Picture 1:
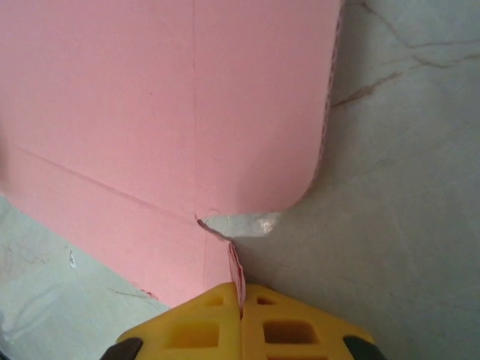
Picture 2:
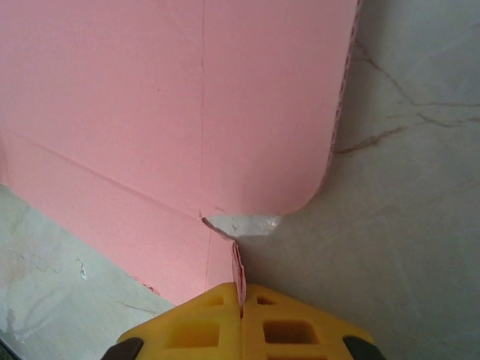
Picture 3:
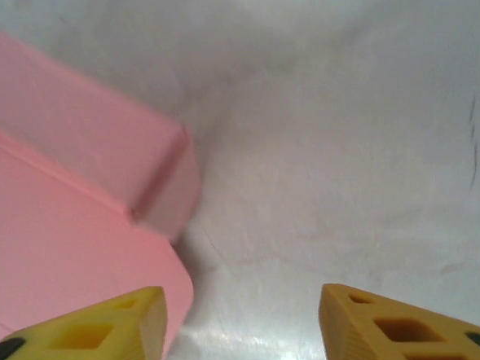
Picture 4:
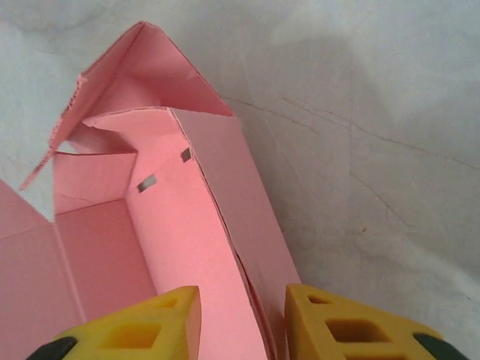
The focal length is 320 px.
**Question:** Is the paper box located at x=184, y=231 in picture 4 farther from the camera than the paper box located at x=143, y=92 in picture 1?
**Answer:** Yes.

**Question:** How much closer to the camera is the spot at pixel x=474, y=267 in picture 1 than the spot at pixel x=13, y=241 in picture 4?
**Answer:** 9.1 cm.

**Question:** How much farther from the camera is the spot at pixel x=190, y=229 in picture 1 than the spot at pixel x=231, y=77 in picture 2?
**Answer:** 2.4 cm.

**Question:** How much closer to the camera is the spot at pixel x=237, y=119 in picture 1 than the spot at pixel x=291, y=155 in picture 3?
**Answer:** 12.1 cm.

